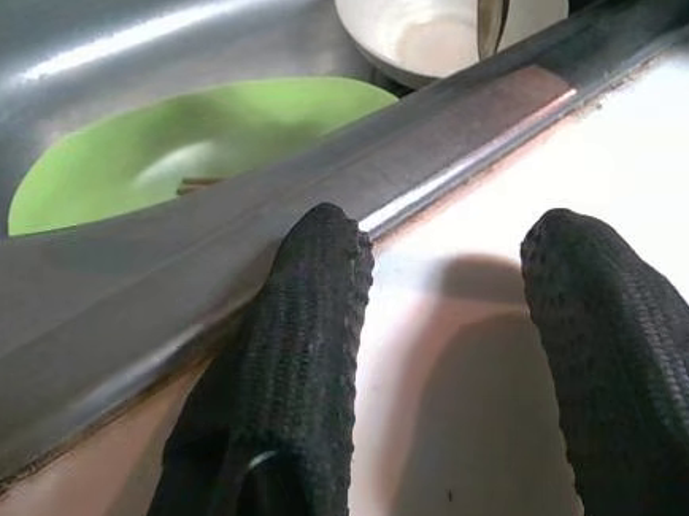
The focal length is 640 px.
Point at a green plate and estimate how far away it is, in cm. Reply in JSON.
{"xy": [124, 164], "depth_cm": 35.8}
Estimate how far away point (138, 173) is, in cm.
35.4
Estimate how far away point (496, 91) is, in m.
0.148
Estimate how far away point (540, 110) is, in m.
0.143
